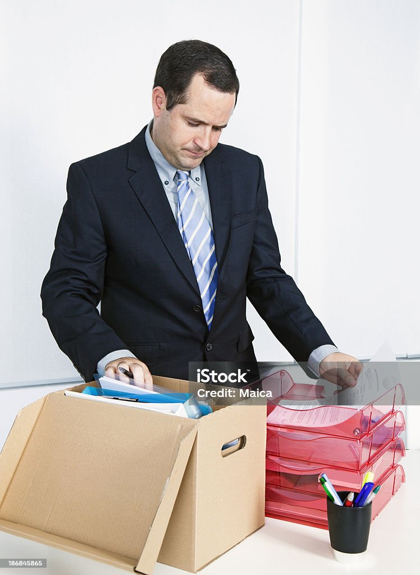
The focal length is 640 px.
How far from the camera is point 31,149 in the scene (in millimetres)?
2312

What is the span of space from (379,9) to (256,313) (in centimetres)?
145

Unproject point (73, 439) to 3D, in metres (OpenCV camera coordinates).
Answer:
(-0.22, 0.25, 1.05)

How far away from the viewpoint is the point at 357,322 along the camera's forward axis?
9.64 feet

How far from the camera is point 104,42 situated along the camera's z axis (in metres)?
2.40

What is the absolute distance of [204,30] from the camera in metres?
2.56

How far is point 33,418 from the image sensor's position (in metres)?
1.10

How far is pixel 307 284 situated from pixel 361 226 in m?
0.37

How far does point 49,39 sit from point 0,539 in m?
1.81

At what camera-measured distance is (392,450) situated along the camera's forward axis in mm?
1297

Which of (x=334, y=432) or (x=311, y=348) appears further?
(x=311, y=348)

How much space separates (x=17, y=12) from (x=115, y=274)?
1.09 metres

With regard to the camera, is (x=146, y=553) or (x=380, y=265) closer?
(x=146, y=553)

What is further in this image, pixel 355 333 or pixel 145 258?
pixel 355 333

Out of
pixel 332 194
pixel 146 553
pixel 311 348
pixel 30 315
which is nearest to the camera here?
pixel 146 553

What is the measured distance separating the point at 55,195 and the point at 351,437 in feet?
5.28

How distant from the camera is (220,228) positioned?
1.85m

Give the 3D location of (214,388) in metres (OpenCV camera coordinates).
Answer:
(0.01, 0.19, 1.20)

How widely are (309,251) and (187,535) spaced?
199 centimetres

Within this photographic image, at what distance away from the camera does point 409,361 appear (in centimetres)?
305

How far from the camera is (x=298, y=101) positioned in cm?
274

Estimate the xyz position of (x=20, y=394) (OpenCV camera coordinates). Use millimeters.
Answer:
(-705, 398, 2385)

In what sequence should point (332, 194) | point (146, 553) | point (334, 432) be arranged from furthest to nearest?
1. point (332, 194)
2. point (334, 432)
3. point (146, 553)
